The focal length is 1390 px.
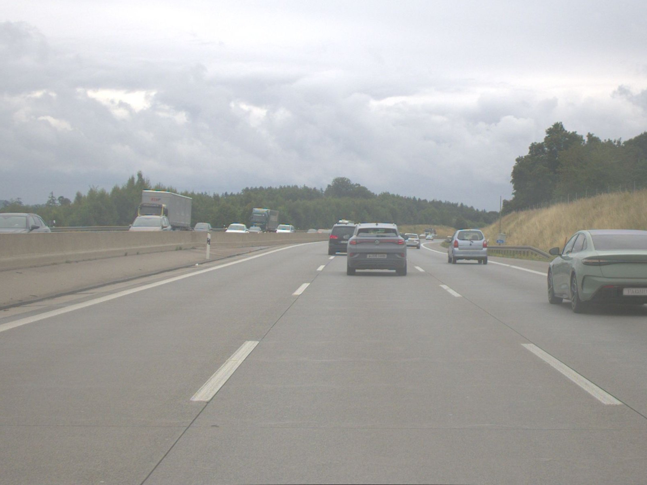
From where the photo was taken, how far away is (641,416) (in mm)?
10972

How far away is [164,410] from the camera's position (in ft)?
36.7

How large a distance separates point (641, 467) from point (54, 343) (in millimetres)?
10064

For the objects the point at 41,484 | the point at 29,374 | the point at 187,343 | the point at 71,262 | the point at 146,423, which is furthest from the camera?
the point at 71,262

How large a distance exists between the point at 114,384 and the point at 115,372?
104cm

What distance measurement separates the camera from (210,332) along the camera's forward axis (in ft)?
61.9

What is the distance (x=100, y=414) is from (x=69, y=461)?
217cm

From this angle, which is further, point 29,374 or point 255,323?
point 255,323

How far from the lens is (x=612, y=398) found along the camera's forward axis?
1220 cm

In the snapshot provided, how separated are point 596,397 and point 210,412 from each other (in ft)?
11.4

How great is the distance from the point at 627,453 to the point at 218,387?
4.60 meters

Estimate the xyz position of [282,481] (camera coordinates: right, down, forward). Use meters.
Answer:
(-0.25, 1.42, 8.28)

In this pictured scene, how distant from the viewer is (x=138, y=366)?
14.6 m

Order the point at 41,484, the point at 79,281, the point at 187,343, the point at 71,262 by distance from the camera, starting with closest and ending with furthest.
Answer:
1. the point at 41,484
2. the point at 187,343
3. the point at 79,281
4. the point at 71,262

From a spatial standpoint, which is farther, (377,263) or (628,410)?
(377,263)

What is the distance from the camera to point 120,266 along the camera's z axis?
40997 mm

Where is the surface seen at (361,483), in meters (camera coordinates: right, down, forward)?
(0.22, 1.40, 8.11)

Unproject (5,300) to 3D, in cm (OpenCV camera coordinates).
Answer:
(-576, 104, 2521)

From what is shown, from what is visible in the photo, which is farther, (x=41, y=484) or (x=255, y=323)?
(x=255, y=323)

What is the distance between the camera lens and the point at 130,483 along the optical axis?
27.0 feet

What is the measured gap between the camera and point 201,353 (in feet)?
52.4

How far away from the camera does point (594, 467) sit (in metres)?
8.67

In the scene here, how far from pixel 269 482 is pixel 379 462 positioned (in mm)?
1046
